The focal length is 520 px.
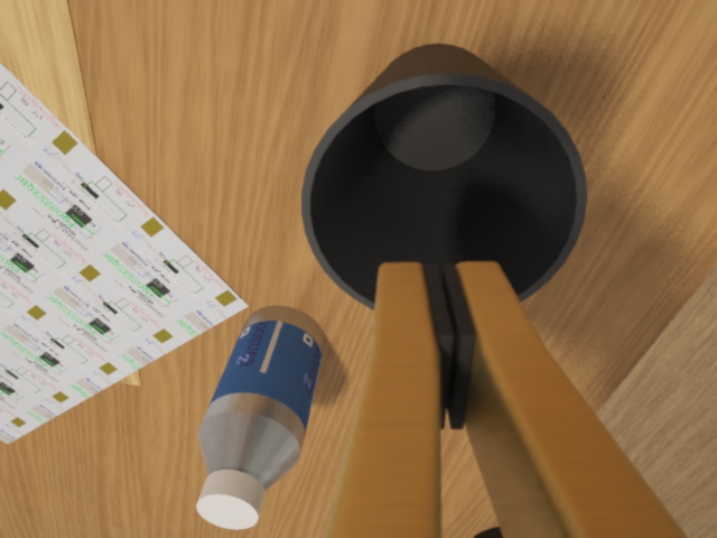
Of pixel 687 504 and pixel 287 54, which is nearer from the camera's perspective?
pixel 287 54

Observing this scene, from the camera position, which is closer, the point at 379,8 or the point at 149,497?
the point at 379,8

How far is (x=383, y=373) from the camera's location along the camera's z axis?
0.08m

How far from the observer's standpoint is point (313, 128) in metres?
0.26

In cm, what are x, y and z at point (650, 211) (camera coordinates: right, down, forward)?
(15.1, -3.0, 26.9)

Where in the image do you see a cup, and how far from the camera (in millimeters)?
(443, 177), 258 millimeters

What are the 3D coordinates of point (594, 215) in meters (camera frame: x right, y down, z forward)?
(0.125, -0.028, 0.273)

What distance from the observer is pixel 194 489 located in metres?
0.47

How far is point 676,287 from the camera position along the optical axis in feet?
0.96

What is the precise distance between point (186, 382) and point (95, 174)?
0.17m

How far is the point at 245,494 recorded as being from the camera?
243 millimetres

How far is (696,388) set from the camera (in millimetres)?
1552

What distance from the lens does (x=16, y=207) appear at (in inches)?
12.13

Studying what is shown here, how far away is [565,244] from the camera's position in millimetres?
167

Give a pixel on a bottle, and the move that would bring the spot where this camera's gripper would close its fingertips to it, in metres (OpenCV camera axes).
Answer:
[259,414], offset (-0.067, 0.066, 0.152)

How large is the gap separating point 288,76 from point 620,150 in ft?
0.54

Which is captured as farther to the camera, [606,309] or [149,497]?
[149,497]

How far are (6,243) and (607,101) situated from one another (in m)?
0.35

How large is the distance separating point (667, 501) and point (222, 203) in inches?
85.60
